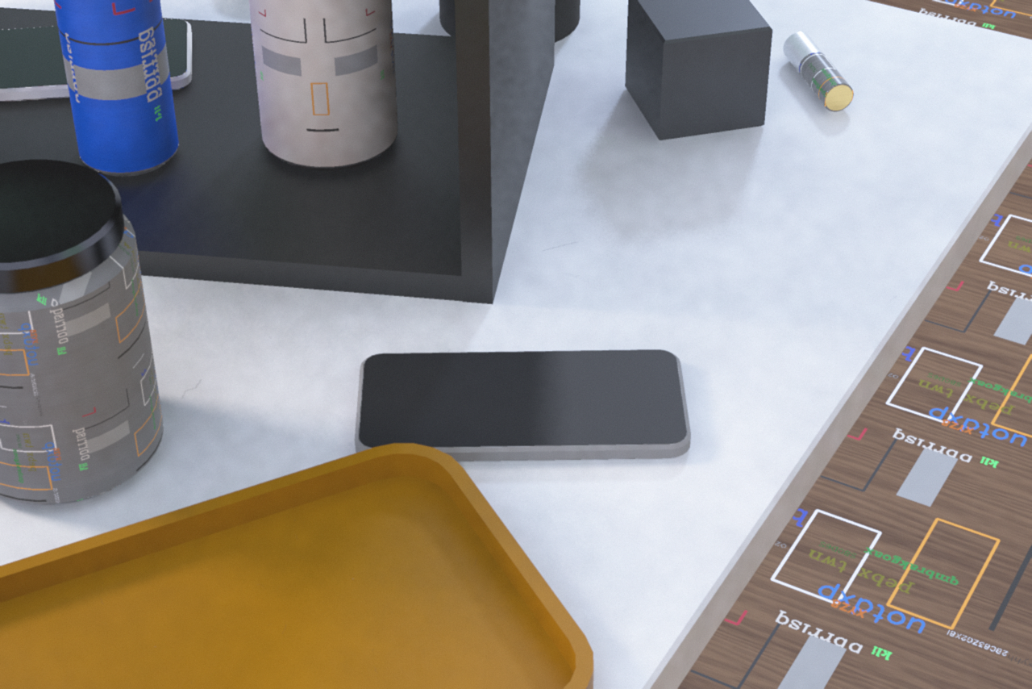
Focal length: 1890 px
(1) So how far away from us is the battery at pixel (818, 72) in this picture (centimeters)? Just the number.
Solution: 109
(2) Which is further off, the phone at pixel (526, 404) or the cube at pixel (697, 64)?
Solution: cube
(3) How far is it from the phone at pixel (526, 404) over to the point at (344, 653) (centimeters)? Just the number.
Solution: 17
(4) Give the depth of the point at (158, 357) relative to the camera. In centimeters, please. Just the number.
Solution: 91
